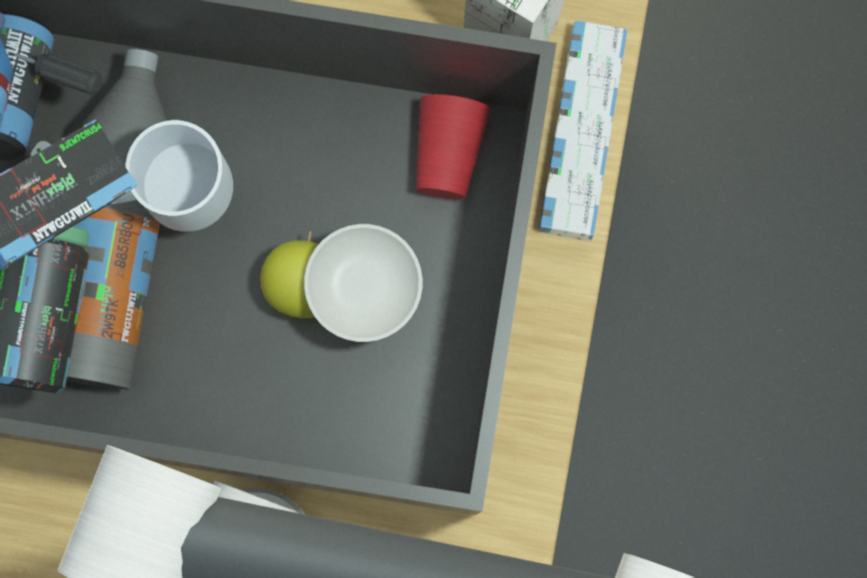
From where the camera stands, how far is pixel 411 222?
1.881 m

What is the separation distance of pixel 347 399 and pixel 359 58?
1.047 feet

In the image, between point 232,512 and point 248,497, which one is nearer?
point 232,512

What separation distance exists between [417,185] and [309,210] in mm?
112

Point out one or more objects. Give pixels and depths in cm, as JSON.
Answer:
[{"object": "jar", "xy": [41, 312], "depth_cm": 171.2}, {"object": "cup", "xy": [448, 144], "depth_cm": 182.8}]

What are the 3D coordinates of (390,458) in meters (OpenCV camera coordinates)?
(-0.040, 0.158, 1.853)

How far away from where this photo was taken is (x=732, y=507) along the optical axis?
2.765 metres

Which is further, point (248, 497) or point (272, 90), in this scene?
point (272, 90)

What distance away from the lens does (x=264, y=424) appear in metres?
1.857

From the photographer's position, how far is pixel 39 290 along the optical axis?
171.2 centimetres

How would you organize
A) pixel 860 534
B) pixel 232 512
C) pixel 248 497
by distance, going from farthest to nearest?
pixel 860 534 > pixel 248 497 > pixel 232 512

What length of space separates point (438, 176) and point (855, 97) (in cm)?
118.8

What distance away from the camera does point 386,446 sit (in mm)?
1854

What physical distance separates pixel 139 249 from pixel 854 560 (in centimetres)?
134.2

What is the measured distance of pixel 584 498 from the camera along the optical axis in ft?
9.075

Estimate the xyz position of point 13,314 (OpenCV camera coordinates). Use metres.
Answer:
(-0.361, 0.022, 1.708)

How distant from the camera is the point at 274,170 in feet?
6.191

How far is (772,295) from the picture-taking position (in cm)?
280.3
